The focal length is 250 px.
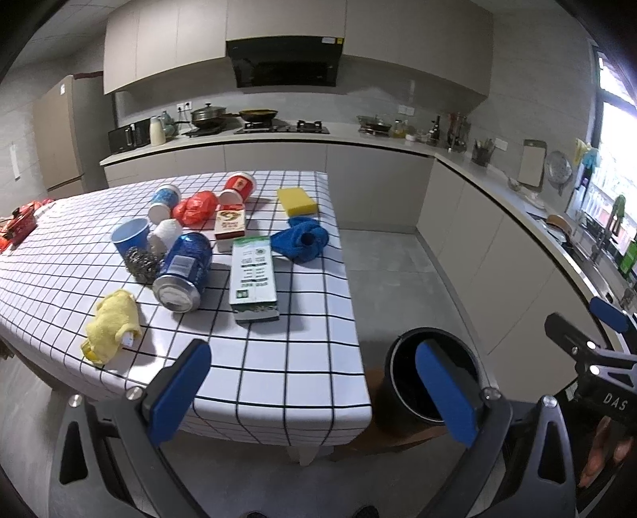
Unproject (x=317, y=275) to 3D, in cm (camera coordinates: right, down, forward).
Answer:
(0.9, 0.5, 34.3)

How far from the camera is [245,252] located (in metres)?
0.31

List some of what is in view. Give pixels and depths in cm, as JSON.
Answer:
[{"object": "blue cup", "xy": [131, 238], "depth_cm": 31.5}, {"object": "checked table", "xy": [279, 371], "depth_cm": 22.9}, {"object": "yellow cloth", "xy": [112, 321], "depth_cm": 20.4}, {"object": "yellow sponge", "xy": [297, 200], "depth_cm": 47.5}, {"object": "blue can", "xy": [183, 271], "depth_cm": 25.0}, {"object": "red bag", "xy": [196, 207], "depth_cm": 40.9}]

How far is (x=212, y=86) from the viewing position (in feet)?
5.18

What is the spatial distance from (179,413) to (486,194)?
5.049ft

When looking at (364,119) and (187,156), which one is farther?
(364,119)

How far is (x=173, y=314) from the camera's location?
27.1 cm

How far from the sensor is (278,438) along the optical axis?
0.23 meters

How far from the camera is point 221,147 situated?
5.009 ft

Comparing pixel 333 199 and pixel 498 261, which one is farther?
pixel 333 199

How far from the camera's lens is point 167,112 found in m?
1.67

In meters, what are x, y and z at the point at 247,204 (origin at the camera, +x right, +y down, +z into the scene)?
(-0.139, -0.148, 0.506)

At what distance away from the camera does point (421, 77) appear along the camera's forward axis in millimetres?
1501

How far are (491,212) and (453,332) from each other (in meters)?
0.74

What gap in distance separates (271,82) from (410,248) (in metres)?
1.86

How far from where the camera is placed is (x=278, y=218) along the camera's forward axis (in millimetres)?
462

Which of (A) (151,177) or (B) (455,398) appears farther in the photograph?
(A) (151,177)

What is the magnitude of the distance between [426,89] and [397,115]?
0.42 metres
